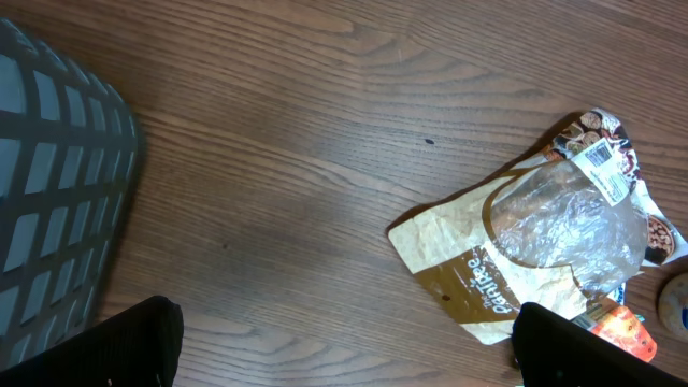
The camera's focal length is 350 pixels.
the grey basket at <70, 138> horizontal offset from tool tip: Left: 14 cm.
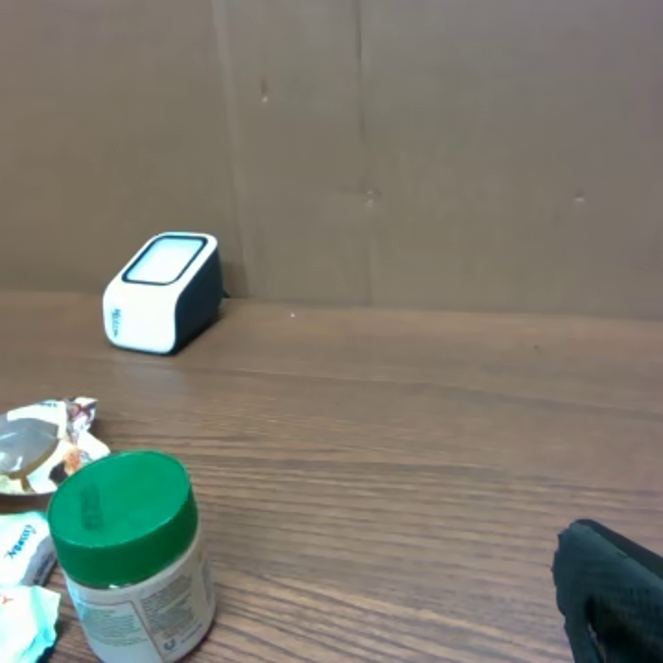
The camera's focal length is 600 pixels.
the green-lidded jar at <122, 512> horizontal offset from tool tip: Left: 7 cm.
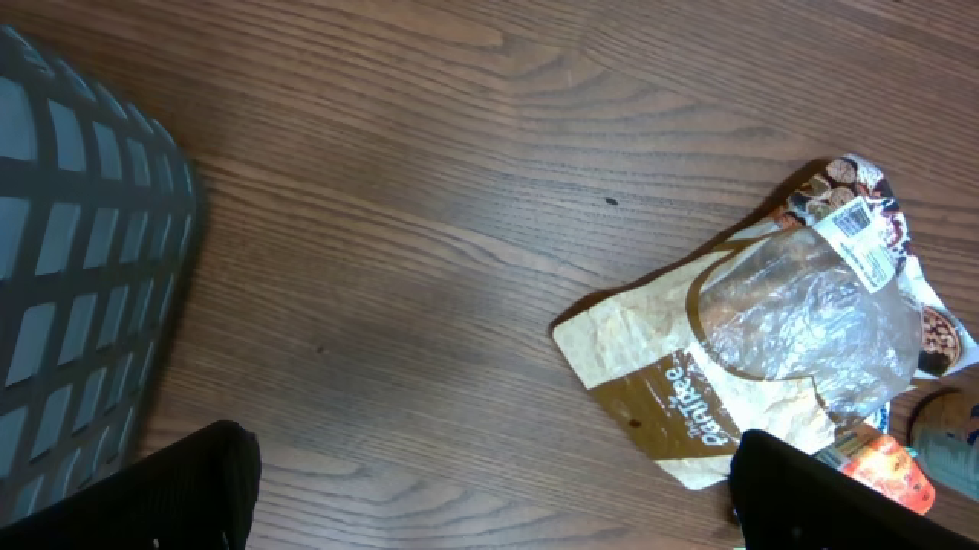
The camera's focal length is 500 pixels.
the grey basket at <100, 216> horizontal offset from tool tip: Left: 15 cm.
